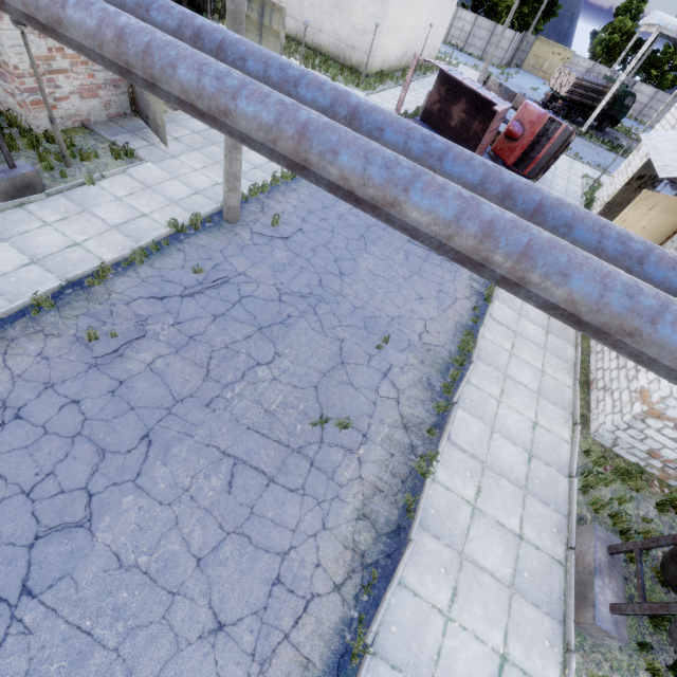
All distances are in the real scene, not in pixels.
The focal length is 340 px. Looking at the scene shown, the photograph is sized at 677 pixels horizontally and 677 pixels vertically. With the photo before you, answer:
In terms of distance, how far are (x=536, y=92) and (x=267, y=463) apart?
53.9 m

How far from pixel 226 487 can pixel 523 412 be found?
7368 millimetres

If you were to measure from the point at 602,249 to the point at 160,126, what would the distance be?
13684 millimetres

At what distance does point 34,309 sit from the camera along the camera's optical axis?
704 centimetres

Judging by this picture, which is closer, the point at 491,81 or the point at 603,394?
the point at 603,394

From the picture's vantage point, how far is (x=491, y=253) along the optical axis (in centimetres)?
286

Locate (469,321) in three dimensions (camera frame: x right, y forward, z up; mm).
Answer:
(4067, 10539, 543)

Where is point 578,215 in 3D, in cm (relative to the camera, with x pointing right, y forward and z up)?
(240, 339, 124)

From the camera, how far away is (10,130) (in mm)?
9922

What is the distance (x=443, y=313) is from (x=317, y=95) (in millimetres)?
7608

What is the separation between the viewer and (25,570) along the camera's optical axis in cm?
466

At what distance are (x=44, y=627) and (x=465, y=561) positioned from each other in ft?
21.0

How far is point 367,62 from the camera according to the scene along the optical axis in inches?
864

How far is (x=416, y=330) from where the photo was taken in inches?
380

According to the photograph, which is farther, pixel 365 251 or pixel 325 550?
pixel 365 251

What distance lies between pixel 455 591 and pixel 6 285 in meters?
10.7

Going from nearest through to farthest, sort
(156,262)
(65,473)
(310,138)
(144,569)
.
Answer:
(310,138)
(144,569)
(65,473)
(156,262)

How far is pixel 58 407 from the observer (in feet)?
19.7

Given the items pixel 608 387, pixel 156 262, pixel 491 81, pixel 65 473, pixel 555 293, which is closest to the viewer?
pixel 555 293

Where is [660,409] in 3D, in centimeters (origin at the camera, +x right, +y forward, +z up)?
(717, 754, -159)

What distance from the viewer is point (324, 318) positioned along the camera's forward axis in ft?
29.5

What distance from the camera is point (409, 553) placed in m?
5.91

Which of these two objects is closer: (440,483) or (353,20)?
(440,483)
